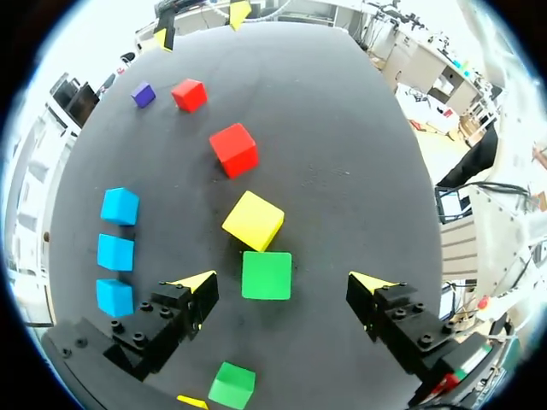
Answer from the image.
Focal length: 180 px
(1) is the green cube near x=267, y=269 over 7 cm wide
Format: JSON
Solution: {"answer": false}
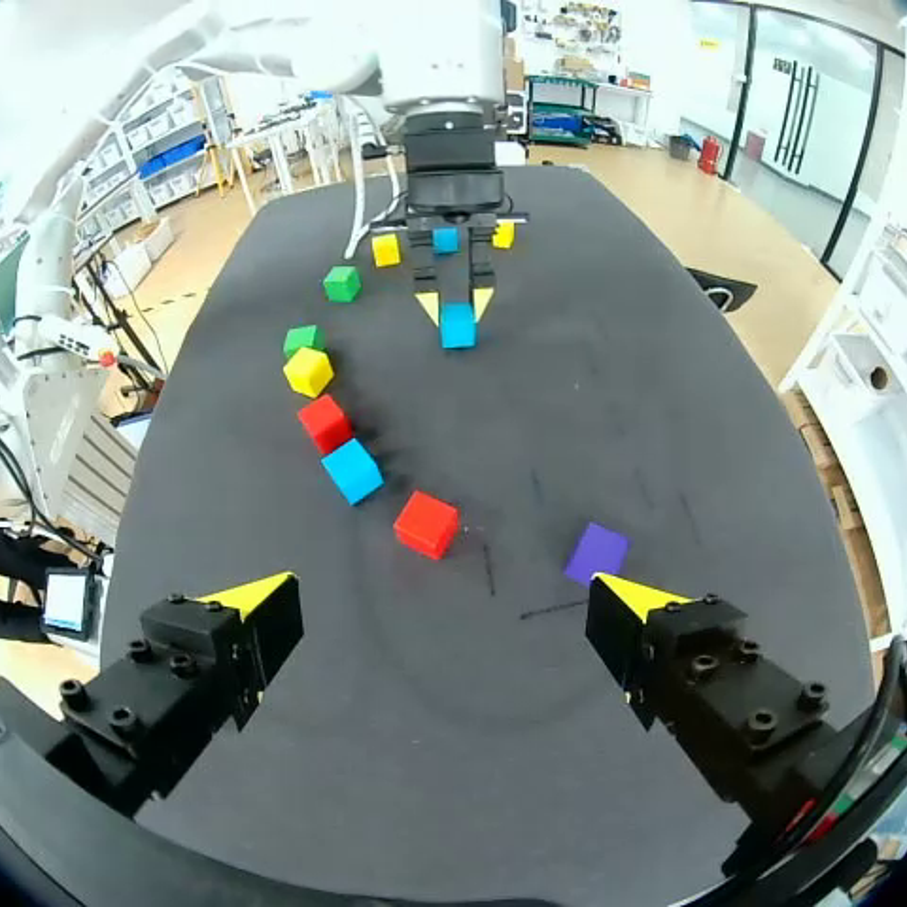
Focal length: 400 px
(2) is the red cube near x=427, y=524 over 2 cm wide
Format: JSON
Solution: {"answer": true}
